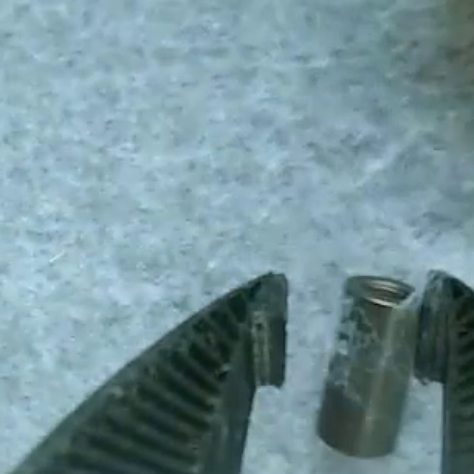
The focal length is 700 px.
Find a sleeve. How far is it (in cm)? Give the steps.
Location: (366, 386)
Opposite edges: (353, 456), (389, 278)
Size in pixels = √((389 - 353)² + (456 - 278)²) = 182 px
Actual size ≈ 3.7 cm
Distance from the camera = focal length × actual size / size in pixels = 700 × 3.7 / 182 = 14.2 cm
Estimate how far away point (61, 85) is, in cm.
16.8
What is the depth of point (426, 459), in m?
0.16
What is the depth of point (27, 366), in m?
0.17
